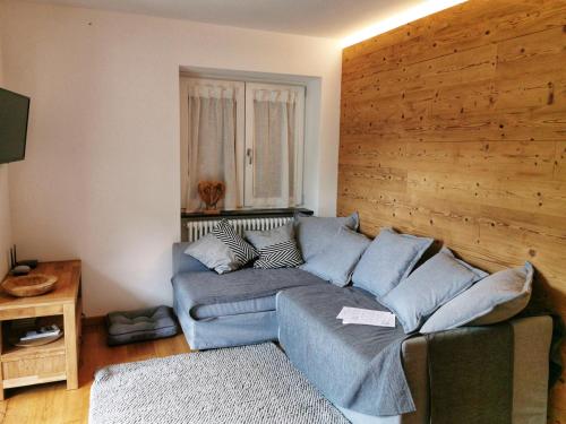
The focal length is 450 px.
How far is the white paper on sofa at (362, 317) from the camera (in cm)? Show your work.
Edges: (336, 315), (395, 319)
True size ~ 36.6 cm
Size in the image = sqrt((395 - 336)**2 + (319 - 315)**2) = 59 px
Depth = focal length * true size / size in the image = 450 * 36.6 / 59 = 279.2 cm
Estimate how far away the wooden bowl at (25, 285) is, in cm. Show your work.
Edges: (0, 287), (57, 282)
True size ~ 36.7 cm
Size in the image = sqrt((57 - 0)**2 + (287 - 282)**2) = 57 px
Depth = focal length * true size / size in the image = 450 * 36.7 / 57 = 289.7 cm
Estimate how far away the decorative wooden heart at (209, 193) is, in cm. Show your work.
Edges: (210, 180), (210, 211)
True size ~ 29.3 cm
Size in the image = 211 - 180 = 31 px
Depth = focal length * true size / size in the image = 450 * 29.3 / 31 = 425.3 cm
